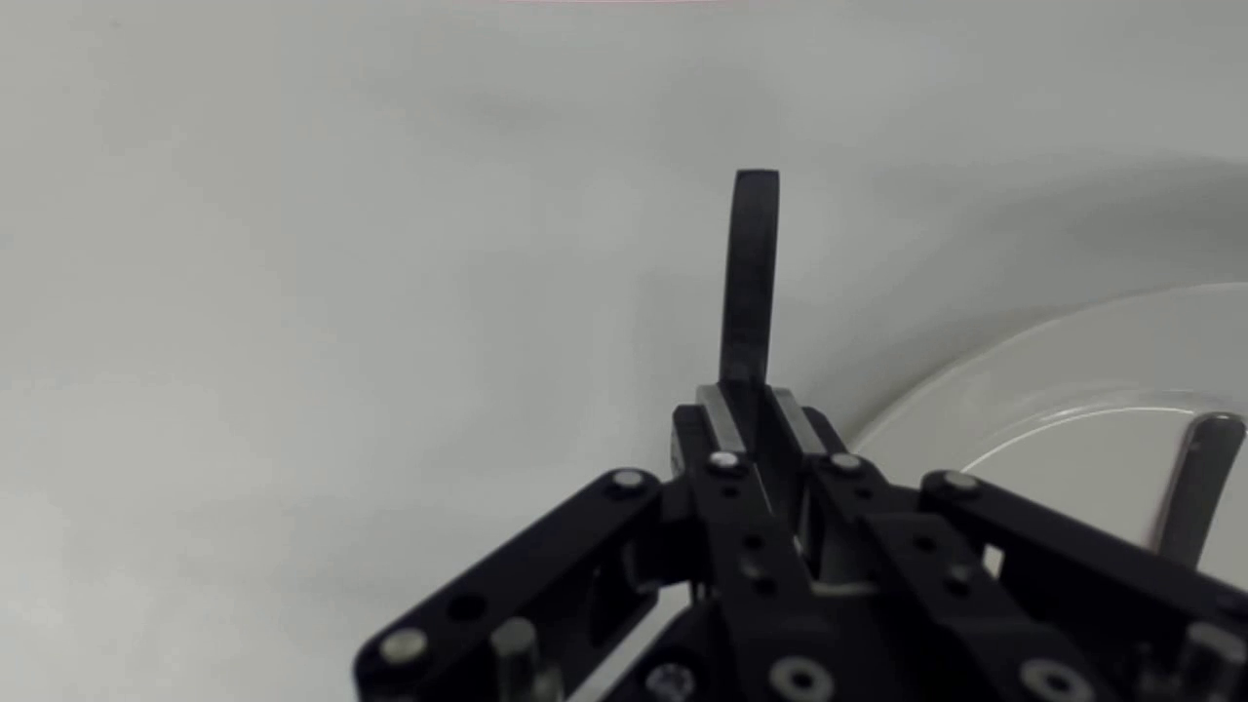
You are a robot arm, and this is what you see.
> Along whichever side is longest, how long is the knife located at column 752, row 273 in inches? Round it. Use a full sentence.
Taking its longest dimension, the knife located at column 752, row 273 measures about 2 inches.
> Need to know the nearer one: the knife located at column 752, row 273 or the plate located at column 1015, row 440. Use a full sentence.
Comparing how far the knife located at column 752, row 273 and the plate located at column 1015, row 440 are from the camera, the nearer is the knife.
